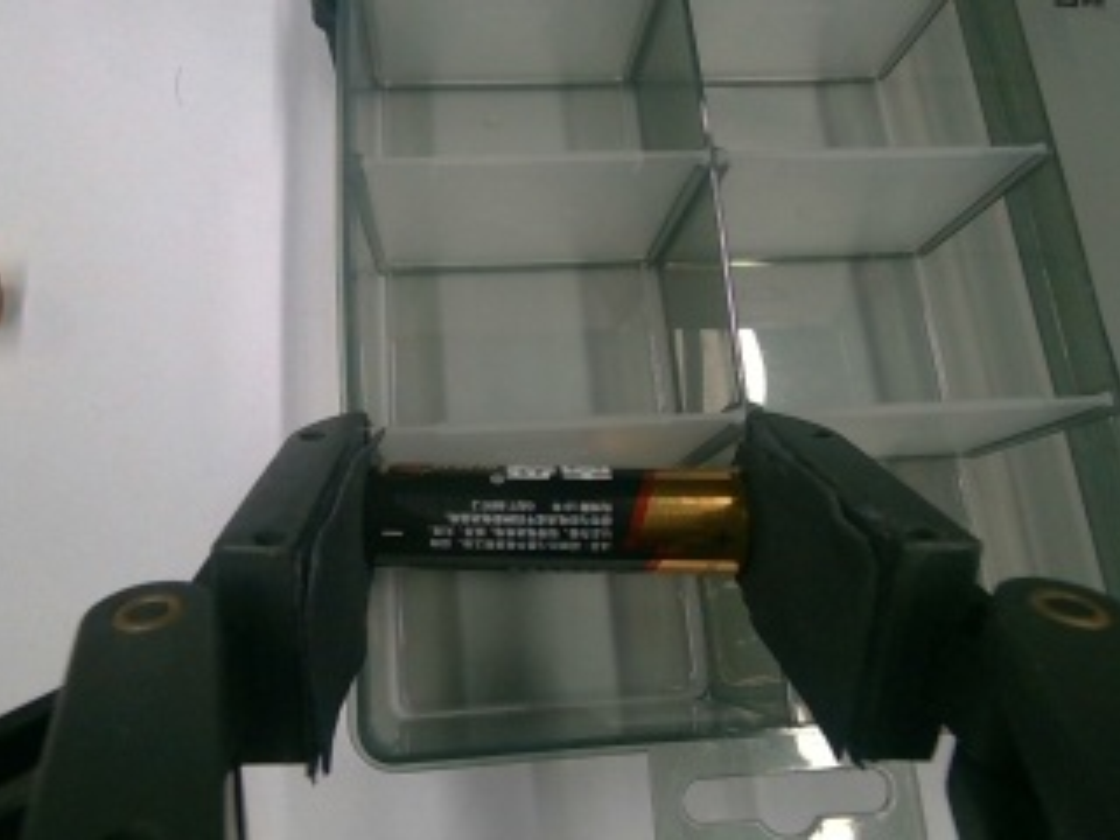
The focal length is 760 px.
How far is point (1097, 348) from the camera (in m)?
0.130
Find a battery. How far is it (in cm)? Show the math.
Position in the image: (456, 516)
Endpoints: (368, 515), (746, 521)
Apparent size = √((746 - 368)² + (521 - 515)²) = 378 px
Physical size ≈ 4.2 cm
Distance from the camera = focal length × physical size / apparent size = 760 × 4.2 / 378 = 8.4 cm
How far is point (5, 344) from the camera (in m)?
0.165
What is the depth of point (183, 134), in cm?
18.0
